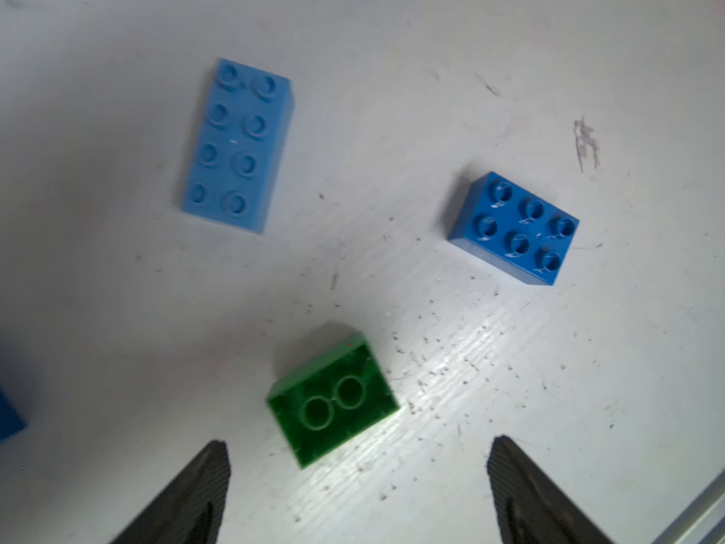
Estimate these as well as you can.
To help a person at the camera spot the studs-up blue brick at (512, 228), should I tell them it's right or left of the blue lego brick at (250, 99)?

right

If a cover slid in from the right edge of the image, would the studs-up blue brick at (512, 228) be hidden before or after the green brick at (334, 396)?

before

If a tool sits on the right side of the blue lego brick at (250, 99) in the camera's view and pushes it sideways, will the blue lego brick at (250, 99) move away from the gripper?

yes

